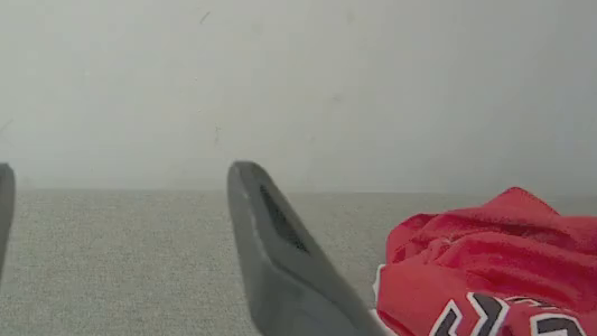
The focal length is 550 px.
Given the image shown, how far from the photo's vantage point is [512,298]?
277 mm

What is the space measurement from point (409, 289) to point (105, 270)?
0.580 ft

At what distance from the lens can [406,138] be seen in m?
0.680

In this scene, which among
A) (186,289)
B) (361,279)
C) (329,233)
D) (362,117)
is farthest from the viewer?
(362,117)

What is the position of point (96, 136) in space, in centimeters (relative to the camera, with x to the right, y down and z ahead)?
(-20.9, -3.0, 55.9)

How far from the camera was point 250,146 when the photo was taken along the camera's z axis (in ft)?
2.045

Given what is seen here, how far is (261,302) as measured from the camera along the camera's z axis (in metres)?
0.089

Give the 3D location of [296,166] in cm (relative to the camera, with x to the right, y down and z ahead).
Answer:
(-0.4, -0.1, 65.5)

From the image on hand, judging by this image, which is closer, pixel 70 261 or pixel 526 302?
pixel 526 302

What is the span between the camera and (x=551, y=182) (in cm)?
77.8

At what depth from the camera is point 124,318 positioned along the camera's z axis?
30.6cm

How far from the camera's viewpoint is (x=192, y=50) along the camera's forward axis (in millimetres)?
545

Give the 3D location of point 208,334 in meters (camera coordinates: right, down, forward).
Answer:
(-0.049, 0.090, 0.310)

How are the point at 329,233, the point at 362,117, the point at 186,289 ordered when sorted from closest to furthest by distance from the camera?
1. the point at 186,289
2. the point at 329,233
3. the point at 362,117

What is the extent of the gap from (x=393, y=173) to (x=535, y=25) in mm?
216

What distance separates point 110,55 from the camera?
1.705 feet

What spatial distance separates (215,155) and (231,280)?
0.274m

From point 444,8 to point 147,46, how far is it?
30.6 centimetres

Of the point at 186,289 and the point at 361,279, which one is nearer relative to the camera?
the point at 186,289

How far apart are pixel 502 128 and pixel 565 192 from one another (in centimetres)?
14.2

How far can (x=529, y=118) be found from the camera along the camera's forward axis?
2.354 ft

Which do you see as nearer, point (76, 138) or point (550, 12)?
point (76, 138)

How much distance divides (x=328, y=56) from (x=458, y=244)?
0.318 meters
